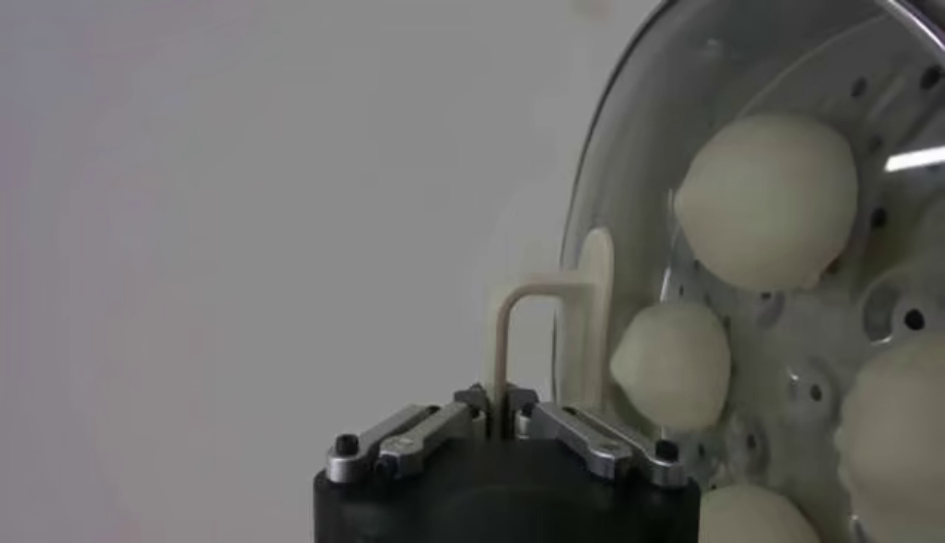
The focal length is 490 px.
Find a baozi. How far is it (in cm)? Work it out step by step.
Pixel: (770, 202)
Edges: (726, 283), (812, 120)
Size in the image = √((812 - 726)² + (283 - 120)²) = 184 px
Actual size ≈ 7.5 cm
Depth = focal length × actual size / size in the image = 490 × 7.5 / 184 = 20.0 cm
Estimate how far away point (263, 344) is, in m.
0.488
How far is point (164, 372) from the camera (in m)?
0.480
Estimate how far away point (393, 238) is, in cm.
49.4
